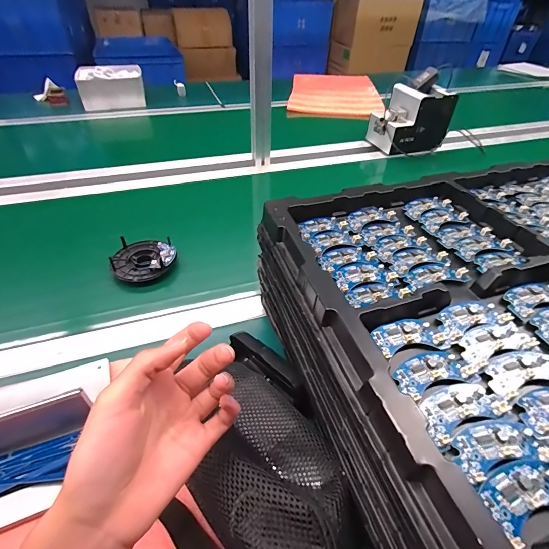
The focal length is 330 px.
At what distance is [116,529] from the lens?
17.2 cm

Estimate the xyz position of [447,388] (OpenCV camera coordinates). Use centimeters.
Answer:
(12.4, 8.2, 23.8)

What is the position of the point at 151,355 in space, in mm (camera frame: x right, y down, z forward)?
(-74, 48, 199)

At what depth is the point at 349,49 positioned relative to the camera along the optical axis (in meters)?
2.365

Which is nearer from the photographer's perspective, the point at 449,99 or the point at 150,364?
the point at 150,364

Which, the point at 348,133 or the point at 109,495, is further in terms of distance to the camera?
the point at 348,133

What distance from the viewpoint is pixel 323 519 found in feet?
0.756

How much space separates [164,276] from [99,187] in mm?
375

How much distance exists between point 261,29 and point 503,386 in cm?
71.4

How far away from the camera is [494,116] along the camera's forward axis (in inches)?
58.62

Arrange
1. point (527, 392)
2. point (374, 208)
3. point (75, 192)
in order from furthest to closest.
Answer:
point (75, 192)
point (374, 208)
point (527, 392)

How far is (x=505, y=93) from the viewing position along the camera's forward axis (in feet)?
4.756

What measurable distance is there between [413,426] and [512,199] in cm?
37.5

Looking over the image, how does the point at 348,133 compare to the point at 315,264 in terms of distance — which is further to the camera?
the point at 348,133

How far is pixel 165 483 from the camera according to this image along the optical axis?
196 mm

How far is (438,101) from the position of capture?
83.0cm

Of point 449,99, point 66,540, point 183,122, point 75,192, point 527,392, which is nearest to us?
point 66,540

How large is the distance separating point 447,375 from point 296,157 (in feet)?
2.434

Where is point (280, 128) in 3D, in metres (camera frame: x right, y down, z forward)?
(0.020, -0.506, 1.158)

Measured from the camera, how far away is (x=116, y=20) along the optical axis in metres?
2.162

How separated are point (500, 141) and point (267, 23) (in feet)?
2.645

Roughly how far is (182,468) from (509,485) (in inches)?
7.63

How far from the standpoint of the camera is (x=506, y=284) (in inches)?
12.21
